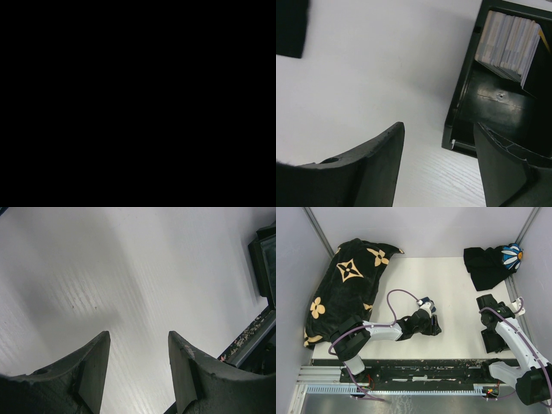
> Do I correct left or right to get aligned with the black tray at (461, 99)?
Right.
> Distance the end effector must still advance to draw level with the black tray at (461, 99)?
Approx. 5.5 cm.
